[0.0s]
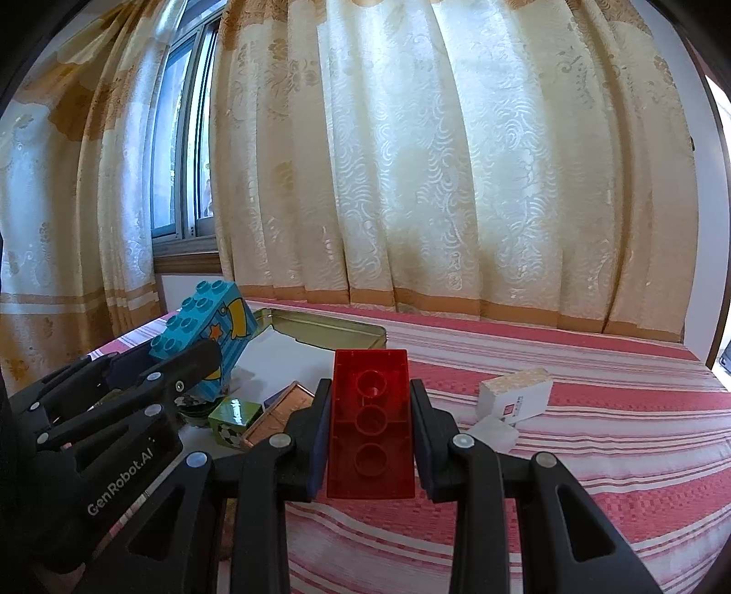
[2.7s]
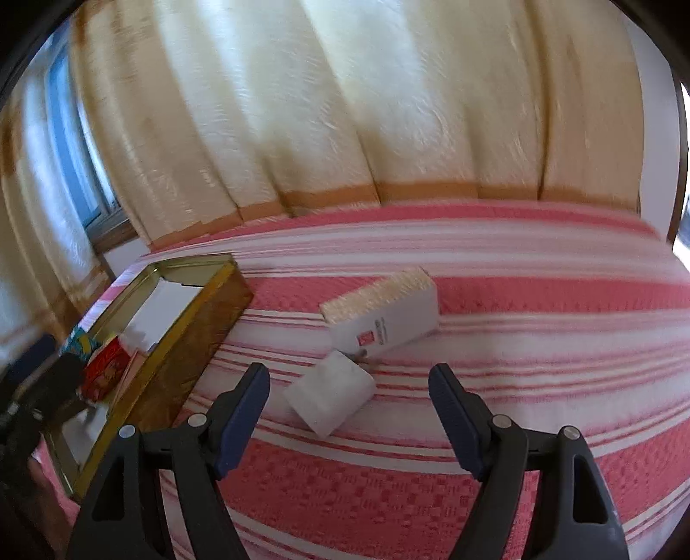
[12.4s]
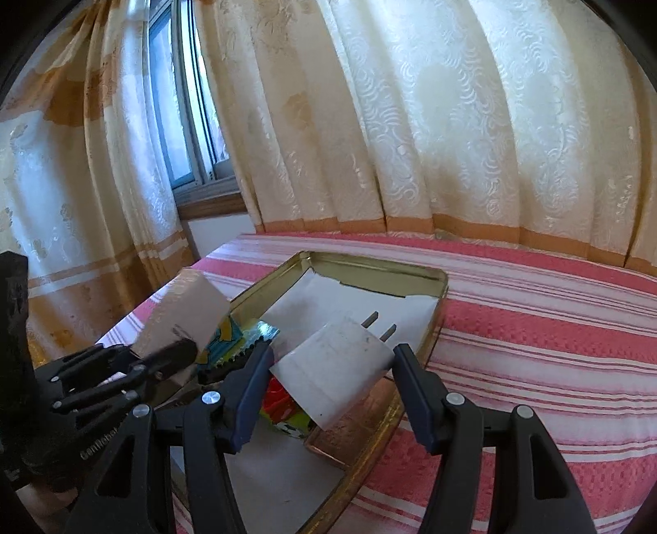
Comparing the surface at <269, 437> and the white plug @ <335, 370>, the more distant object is the surface at <269, 437>.
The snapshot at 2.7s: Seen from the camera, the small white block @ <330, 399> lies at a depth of 0.135m.
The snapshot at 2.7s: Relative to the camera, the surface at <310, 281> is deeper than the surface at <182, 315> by 0.081m.
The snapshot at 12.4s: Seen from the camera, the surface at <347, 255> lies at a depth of 0.313m.
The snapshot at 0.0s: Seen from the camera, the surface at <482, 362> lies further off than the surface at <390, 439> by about 0.248m.
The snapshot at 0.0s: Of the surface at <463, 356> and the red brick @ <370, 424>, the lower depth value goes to the red brick @ <370, 424>.
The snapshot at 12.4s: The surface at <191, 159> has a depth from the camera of 0.728m.
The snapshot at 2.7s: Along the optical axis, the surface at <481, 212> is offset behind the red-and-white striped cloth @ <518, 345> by 0.148m.
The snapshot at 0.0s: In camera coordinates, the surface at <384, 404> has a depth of 0.102m.
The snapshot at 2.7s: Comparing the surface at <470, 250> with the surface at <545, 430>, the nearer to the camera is the surface at <545, 430>.
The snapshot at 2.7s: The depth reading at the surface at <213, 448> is 0.061m.
